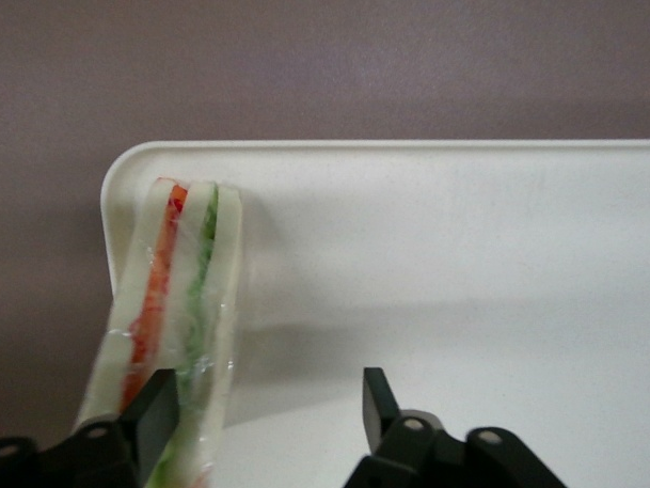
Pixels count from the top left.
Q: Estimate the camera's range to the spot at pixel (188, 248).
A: 181 mm, roughly.
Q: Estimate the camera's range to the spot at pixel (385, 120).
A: 215 mm, roughly.
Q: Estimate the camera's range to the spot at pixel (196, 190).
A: 203 mm, roughly.
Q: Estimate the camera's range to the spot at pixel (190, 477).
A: 145 mm, roughly.
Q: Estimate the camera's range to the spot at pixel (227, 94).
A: 212 mm, roughly.
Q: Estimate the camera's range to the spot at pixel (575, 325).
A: 241 mm, roughly.
